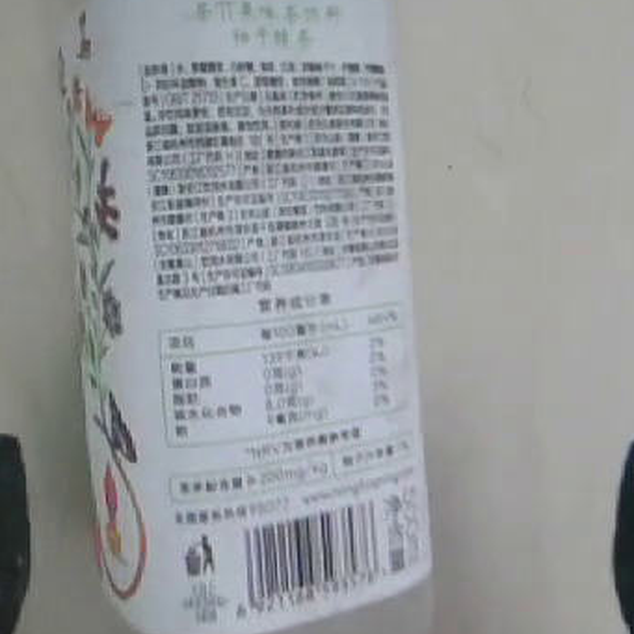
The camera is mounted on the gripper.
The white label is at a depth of 15 cm.
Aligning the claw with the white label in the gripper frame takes 1 cm to the left and 1 cm up.
